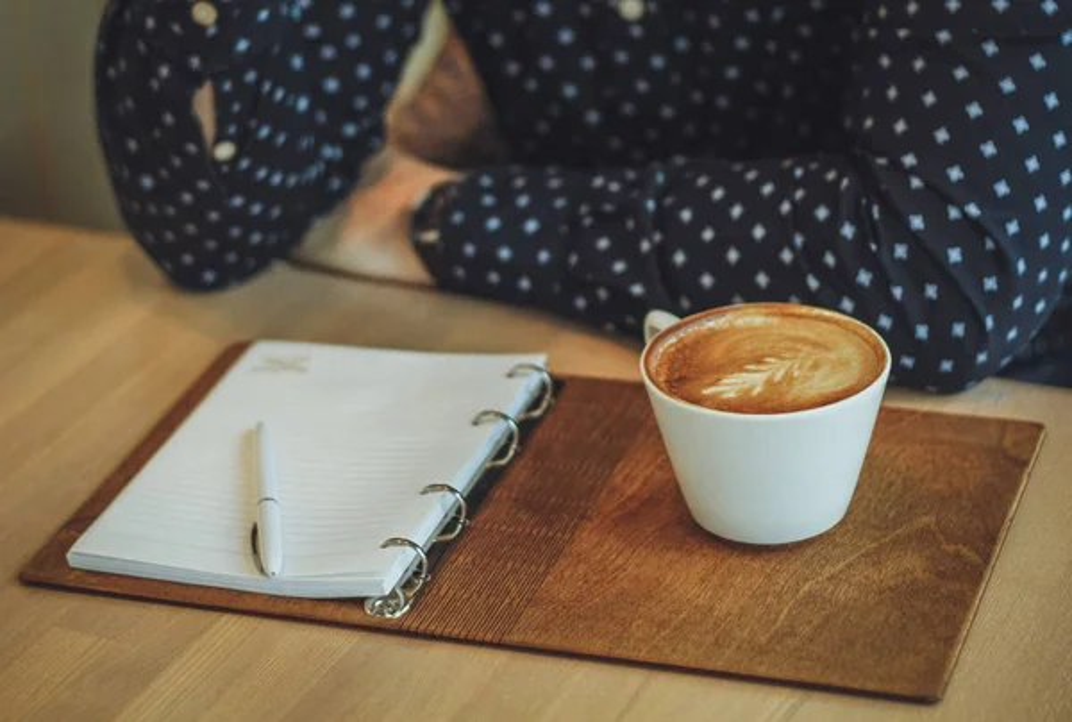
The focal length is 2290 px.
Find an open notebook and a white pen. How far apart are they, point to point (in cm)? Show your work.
Open notebook: pixel (318, 463), depth ≈ 97.9 cm
White pen: pixel (268, 506), depth ≈ 93.7 cm
Difference across the image ≈ 2.3 cm
Depth difference = 97.9 − 93.7 = 4.2 cm
Distance = √(difference across the image² + depth difference²) = √(2.3² + 4.2²) = 4.8 cm
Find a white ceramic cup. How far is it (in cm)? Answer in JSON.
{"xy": [765, 456], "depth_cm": 86.9}
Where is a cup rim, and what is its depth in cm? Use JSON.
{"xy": [763, 415], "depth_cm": 85.8}
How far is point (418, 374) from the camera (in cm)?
104.4
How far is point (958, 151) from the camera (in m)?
0.997
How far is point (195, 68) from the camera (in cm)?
108.4
